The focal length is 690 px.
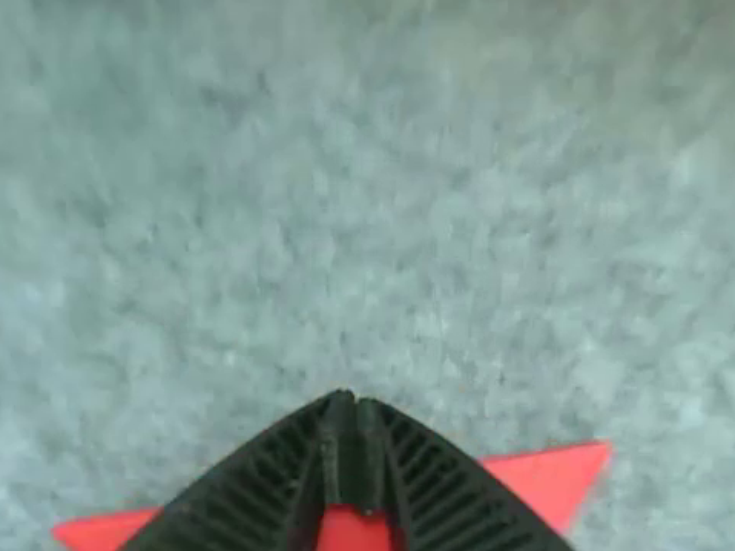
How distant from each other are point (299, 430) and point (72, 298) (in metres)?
0.07

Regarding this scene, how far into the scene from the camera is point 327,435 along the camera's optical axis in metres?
0.11

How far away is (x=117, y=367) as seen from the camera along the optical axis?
15.0cm

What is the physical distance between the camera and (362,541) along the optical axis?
12.4 centimetres

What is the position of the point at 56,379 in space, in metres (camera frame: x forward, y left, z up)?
(0.148, 0.065, -0.022)

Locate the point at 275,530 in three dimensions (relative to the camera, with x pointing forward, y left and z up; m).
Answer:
(0.093, 0.012, -0.034)

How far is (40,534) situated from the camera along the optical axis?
14.2 cm

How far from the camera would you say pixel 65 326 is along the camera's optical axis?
15.2cm

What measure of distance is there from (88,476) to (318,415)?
0.06 meters

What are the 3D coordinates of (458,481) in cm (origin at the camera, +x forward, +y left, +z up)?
(10.3, -1.4, -3.1)

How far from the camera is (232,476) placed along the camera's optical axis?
10.0 centimetres

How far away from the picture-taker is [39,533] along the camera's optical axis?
0.468ft

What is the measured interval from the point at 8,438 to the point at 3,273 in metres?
0.04

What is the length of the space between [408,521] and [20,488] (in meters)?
0.09

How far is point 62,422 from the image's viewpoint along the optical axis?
147 millimetres

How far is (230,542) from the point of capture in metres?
0.09
